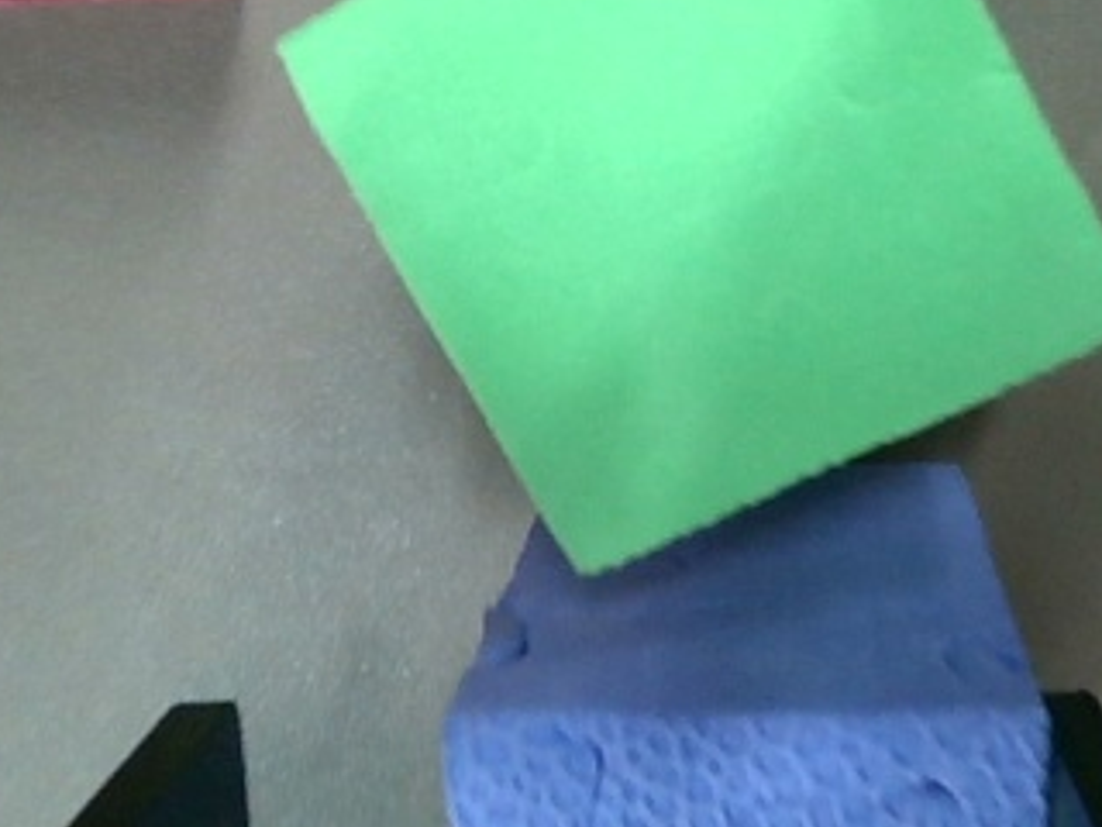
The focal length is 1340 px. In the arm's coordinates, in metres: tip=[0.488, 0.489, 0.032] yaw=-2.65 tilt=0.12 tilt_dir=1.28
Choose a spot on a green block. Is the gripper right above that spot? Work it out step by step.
Green block: pixel (704, 153)
Going straight down, the gripper lands at: (640, 711)
Error right in the image ≈ 0.012 m
Error up in the image ≈ 0.073 m
Image right, in the arm's axes = (cos(yaw), sin(yaw)) = (cos(-2.65), sin(-2.65)) = (-0.882, -0.472)
Image up, in the arm's axes = (-sin(yaw), cos(yaw)) = (0.472, -0.882)
Move = error right · image right + error up · image up = 0.012 · (-0.882, -0.472) + 0.073 · (0.472, -0.882) = (0.024, -0.070) m
Target = tip + move = (0.488, 0.489) + (0.024, -0.070) = (0.512, 0.419) m
Length of the move = √(0.024² + (-0.070)²) = 0.074 m
Lined up (within 0.02 m)? 0.074 ≥ 0.02, so no
